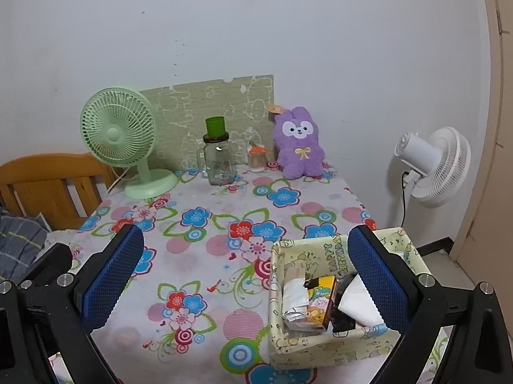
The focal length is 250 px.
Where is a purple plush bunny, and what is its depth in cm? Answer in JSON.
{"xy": [299, 143], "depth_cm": 69.6}
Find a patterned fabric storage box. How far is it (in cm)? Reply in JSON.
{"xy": [311, 348], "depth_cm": 17.6}
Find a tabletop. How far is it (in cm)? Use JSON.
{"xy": [215, 238], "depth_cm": 49.3}
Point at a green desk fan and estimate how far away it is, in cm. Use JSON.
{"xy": [120, 131], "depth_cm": 55.7}
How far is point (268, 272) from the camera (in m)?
0.393
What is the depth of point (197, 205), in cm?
62.4
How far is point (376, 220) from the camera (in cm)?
96.3
